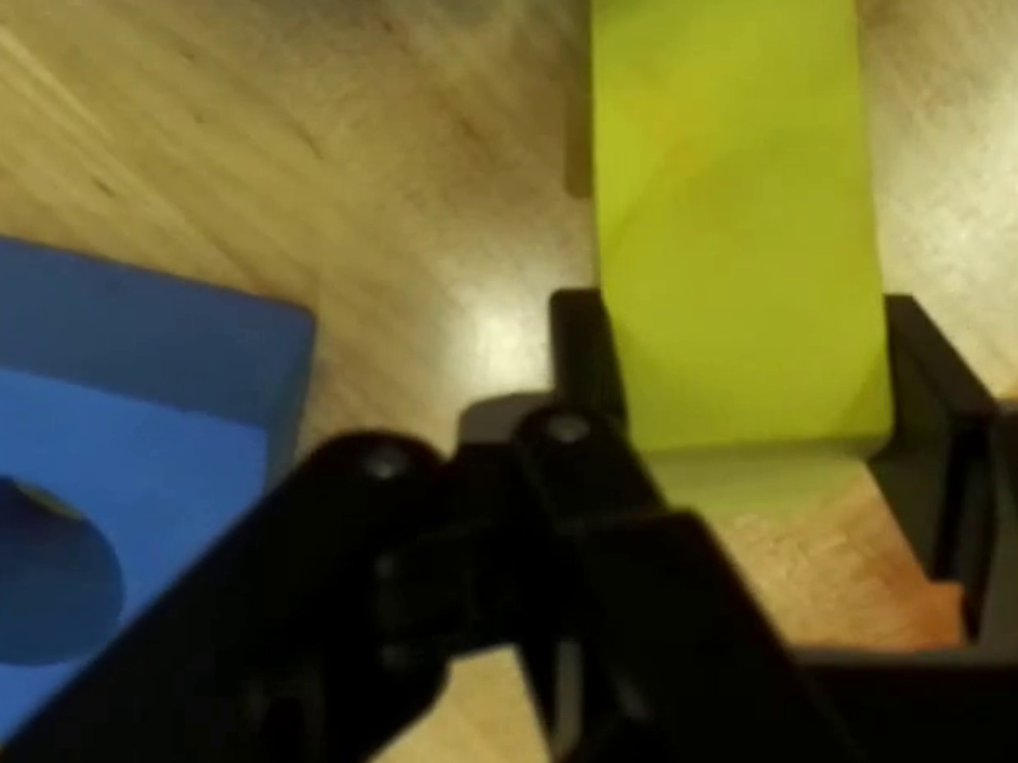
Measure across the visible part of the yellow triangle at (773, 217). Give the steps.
Real size ≈ 3.7 cm
Edge pixels: (596, 233), (874, 209)
Size in the image = √((874 − 596)² + (233 − 209)²) = 279 px
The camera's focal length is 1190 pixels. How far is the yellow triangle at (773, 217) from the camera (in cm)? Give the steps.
Depth = focal length × real size ÷ size in the image = 1190 × 3.7 ÷ 279 = 15.8 cm
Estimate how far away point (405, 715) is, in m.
0.117
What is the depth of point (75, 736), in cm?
8.3
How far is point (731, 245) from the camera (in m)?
0.158
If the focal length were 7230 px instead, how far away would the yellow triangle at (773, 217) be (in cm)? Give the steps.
Depth = focal length × real size ÷ size in the image = 7230 × 3.7 ÷ 279 = 95.9 cm
